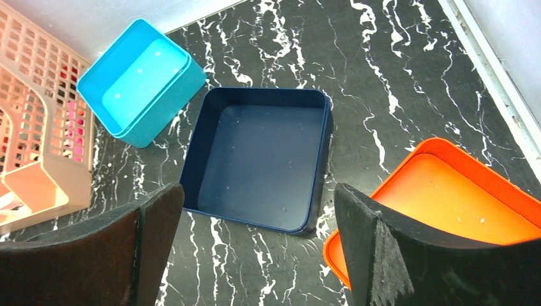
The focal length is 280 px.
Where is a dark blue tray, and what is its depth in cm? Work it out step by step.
Location: (252, 175)
Edges: (245, 222), (266, 88)
Size in pixels = sqrt((266 - 245)^2 + (222 - 88)^2) = 136 px
True size ≈ 19.1 cm
Depth = focal length * true size / size in pixels = 280 * 19.1 / 136 = 39.3 cm
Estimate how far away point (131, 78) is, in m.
0.555
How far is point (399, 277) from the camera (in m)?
0.076
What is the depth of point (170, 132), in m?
0.481
